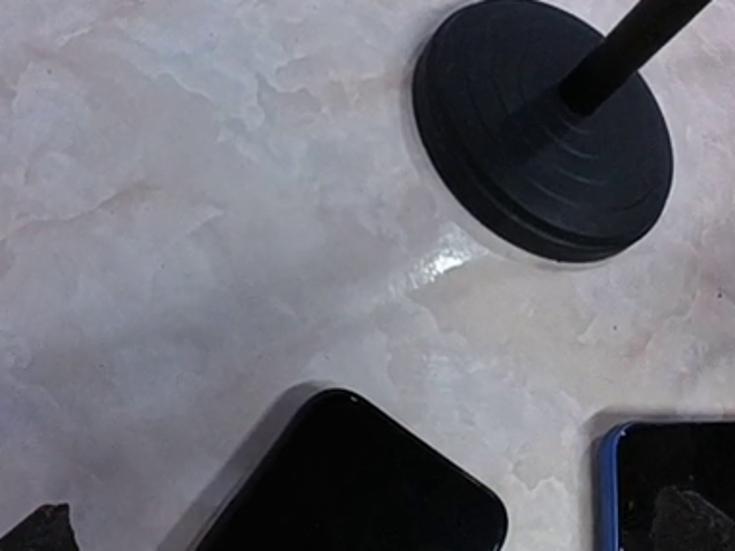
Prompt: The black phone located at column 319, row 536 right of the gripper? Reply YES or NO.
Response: NO

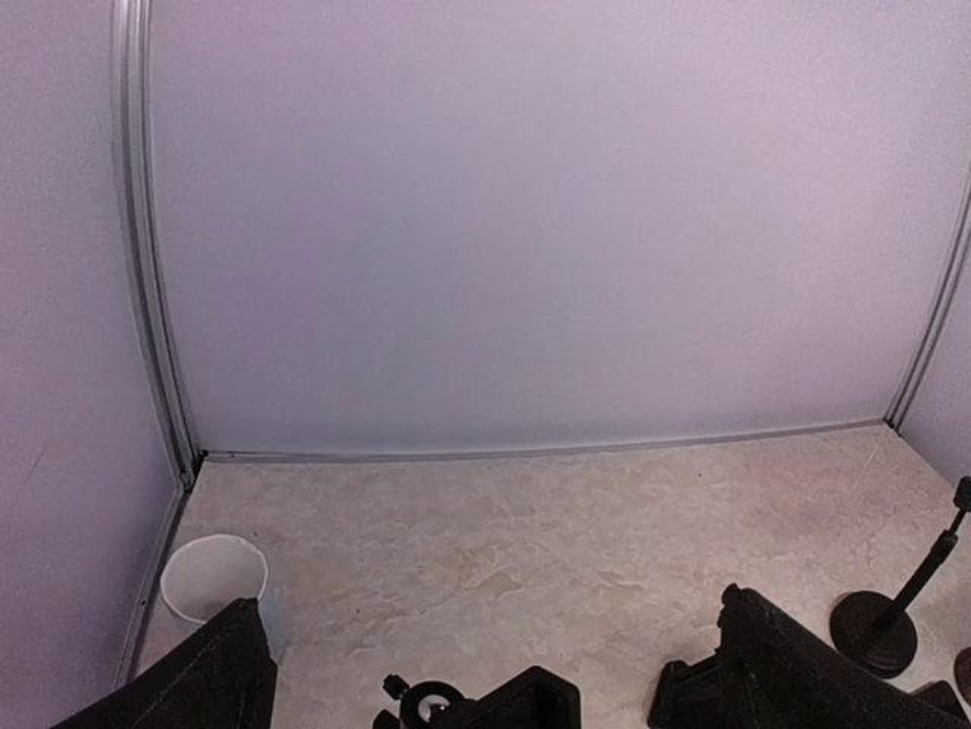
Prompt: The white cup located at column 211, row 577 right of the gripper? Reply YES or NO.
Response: NO

